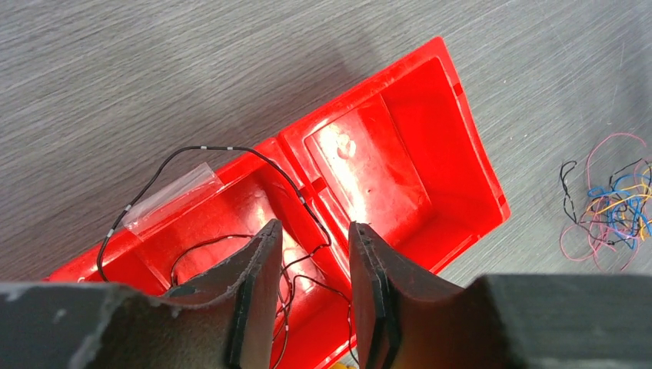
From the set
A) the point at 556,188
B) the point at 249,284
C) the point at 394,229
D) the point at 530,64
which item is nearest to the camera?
the point at 249,284

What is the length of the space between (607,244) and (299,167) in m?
0.469

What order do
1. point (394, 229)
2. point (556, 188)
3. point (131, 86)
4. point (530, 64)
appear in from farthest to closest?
point (556, 188) → point (530, 64) → point (394, 229) → point (131, 86)

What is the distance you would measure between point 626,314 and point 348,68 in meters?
0.255

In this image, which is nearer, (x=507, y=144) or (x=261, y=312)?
(x=261, y=312)

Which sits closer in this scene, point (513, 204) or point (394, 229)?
point (394, 229)

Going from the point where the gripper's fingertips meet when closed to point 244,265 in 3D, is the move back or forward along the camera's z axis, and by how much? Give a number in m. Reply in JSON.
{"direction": "back", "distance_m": 0.058}

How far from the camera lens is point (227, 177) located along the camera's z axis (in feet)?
0.538

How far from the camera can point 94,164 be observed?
20.8 centimetres

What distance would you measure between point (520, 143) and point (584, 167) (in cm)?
11.7

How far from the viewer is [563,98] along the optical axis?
36.4cm

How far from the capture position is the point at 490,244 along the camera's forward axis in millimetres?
352

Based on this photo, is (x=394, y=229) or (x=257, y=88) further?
(x=394, y=229)

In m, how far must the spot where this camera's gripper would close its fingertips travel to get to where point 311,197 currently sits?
0.035

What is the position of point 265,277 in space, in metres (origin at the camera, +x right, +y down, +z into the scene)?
(-0.017, 0.025, 0.091)

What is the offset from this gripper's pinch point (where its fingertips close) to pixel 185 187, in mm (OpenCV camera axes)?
(-63, -17, 6)

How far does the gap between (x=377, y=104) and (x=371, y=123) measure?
1.6 cm

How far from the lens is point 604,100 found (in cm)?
39.1

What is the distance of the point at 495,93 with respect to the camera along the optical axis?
325mm

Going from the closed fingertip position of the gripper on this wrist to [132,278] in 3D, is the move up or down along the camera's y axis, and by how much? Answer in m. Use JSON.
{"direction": "down", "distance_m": 0.042}

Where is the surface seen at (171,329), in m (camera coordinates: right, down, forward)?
(-0.019, 0.018, 0.041)

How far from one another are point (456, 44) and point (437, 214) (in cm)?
15.6

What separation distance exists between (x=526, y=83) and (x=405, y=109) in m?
0.171

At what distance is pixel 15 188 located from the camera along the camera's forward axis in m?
0.195

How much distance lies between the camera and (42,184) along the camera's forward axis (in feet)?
0.654

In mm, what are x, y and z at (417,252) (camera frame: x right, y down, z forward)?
(80, 58, 287)

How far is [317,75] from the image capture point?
0.836ft
